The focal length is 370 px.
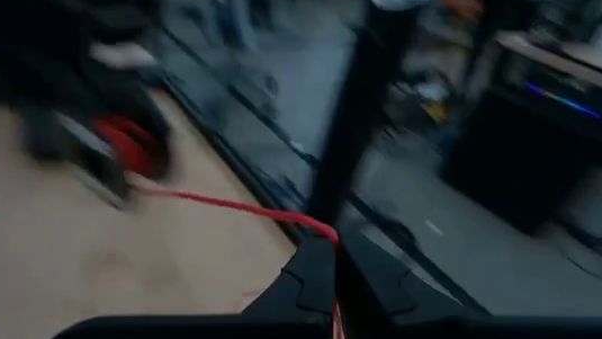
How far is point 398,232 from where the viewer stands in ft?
5.489

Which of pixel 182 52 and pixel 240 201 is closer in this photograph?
pixel 240 201

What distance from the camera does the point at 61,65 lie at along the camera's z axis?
22.3 centimetres

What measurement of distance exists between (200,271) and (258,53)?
2.881m

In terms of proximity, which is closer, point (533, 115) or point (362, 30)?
point (362, 30)

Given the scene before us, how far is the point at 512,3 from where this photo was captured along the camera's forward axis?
226.3 cm

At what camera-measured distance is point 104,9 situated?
25.4 cm

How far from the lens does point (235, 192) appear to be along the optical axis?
19.30 inches

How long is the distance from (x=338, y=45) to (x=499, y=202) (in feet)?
7.781

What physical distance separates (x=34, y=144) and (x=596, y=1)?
2.974 meters

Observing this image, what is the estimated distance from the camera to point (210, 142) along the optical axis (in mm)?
557

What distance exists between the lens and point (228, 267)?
39.2 cm

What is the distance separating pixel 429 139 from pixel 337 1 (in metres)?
3.474

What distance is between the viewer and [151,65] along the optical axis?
683 millimetres

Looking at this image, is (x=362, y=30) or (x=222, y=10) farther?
(x=222, y=10)

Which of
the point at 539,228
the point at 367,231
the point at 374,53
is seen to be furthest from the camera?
the point at 539,228

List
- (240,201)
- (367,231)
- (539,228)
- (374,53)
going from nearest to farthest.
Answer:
(240,201) → (374,53) → (367,231) → (539,228)

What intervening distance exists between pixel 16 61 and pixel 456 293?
158.0cm

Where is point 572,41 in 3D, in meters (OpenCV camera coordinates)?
(1.592, -0.752, 2.147)

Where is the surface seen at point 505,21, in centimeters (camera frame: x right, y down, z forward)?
(130.2, -93.7, 233.0)

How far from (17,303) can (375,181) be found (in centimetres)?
176.9

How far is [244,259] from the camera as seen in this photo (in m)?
0.405

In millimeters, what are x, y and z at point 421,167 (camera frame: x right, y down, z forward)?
(712, -12, 2165)
